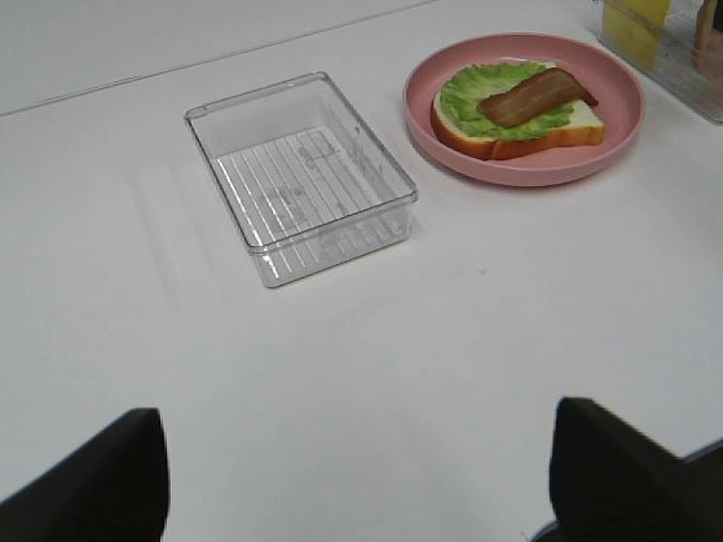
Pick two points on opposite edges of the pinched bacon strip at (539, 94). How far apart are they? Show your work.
Real size: about 9.1 cm
Edge pixels: (481, 111), (580, 84)
Size in the image = sqrt((580 - 481)^2 + (111 - 84)^2) = 103 px
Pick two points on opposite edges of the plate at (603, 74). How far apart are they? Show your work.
Real size: about 20.3 cm
Edge pixels: (406, 109), (643, 109)
Size in the image = 643 - 406 = 237 px
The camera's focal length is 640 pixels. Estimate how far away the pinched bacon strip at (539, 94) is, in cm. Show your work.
Distance from the camera = focal length * real size / size in the image = 640 * 9.1 / 103 = 56.5 cm
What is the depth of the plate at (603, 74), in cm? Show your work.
Distance from the camera = focal length * real size / size in the image = 640 * 20.3 / 237 = 54.8 cm
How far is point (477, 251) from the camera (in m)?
0.491
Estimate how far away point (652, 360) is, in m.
0.418
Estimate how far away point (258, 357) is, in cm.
43.5
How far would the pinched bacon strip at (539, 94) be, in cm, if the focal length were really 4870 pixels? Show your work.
Distance from the camera = focal length * real size / size in the image = 4870 * 9.1 / 103 = 430.3 cm
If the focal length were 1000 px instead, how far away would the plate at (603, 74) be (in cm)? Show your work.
Distance from the camera = focal length * real size / size in the image = 1000 * 20.3 / 237 = 85.7 cm
